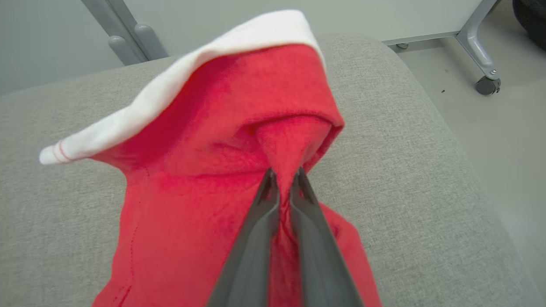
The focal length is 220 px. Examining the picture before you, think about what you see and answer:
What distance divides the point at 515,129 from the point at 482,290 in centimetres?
75.4

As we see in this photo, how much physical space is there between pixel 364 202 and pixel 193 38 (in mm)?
544

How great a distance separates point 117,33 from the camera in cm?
46.0

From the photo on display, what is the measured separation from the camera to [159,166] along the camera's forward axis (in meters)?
0.168

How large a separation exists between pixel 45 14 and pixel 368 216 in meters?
0.650

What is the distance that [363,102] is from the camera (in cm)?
21.0

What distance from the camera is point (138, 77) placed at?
236 millimetres

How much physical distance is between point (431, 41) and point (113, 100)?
972 millimetres

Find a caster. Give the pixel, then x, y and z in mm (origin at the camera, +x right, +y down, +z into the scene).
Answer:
[482,82], at (664, -225, 648)

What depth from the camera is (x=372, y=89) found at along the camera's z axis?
0.717 ft

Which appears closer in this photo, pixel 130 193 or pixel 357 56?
pixel 130 193

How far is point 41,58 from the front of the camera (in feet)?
1.533

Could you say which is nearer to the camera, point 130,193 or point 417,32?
point 130,193

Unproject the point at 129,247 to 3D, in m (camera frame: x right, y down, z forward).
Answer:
(-0.102, 0.067, 0.152)

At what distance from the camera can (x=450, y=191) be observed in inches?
6.87

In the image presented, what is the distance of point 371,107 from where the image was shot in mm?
208

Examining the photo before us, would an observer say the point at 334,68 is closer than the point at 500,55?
Yes

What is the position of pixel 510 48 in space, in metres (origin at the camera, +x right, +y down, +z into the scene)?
(0.877, -0.391, 0.734)
